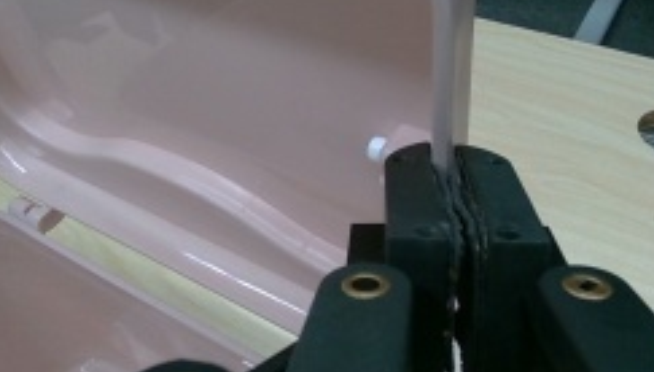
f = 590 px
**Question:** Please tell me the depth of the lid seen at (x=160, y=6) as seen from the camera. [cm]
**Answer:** About 18.0 cm.

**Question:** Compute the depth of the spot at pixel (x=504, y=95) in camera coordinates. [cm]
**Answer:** 45.0 cm from the camera.

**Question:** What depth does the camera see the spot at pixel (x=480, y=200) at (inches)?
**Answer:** The depth is 3.3 in.

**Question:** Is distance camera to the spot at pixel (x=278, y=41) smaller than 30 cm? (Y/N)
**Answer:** Y

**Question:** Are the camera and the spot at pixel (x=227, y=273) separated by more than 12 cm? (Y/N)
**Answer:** Y

